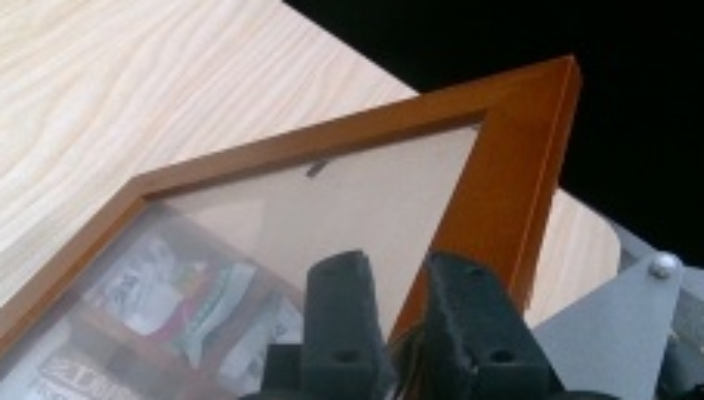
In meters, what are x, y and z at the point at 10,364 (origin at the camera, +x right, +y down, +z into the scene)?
(-0.128, 0.061, 0.243)

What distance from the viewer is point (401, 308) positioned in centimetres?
16.1

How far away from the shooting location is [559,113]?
192 millimetres

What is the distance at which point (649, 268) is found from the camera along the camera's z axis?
17.2cm

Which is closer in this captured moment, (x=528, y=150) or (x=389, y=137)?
(x=528, y=150)

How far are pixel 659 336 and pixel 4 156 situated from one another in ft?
1.047

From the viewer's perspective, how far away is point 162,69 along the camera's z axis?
0.441 m

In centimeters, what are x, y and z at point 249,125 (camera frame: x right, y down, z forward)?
(-6.7, -4.8, 44.7)

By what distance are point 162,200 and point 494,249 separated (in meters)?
0.184

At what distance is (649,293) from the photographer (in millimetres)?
169

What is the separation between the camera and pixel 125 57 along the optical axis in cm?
43.4

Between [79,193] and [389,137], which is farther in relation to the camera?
[79,193]

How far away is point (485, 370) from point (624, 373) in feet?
0.339

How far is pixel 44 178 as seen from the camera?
0.348 m

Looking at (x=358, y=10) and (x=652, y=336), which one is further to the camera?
(x=358, y=10)

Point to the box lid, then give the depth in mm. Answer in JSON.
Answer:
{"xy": [519, 156], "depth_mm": 183}

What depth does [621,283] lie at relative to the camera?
17.2 centimetres

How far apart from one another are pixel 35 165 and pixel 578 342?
29.3 centimetres
